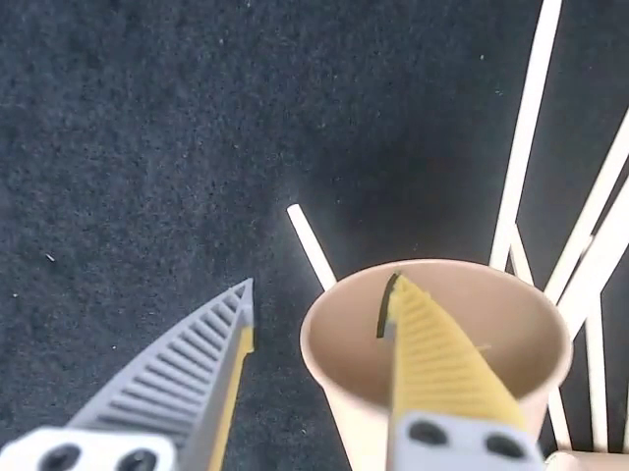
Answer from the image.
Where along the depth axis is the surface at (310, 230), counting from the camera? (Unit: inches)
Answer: 6.5 in
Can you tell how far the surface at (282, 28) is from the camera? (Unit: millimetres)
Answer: 145 mm
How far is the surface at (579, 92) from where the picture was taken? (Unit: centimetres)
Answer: 15.0 cm
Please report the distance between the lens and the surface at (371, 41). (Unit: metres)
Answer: 0.146 m
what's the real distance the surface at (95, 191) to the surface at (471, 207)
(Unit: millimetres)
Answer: 137 mm
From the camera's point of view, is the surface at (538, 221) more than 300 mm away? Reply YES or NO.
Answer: NO
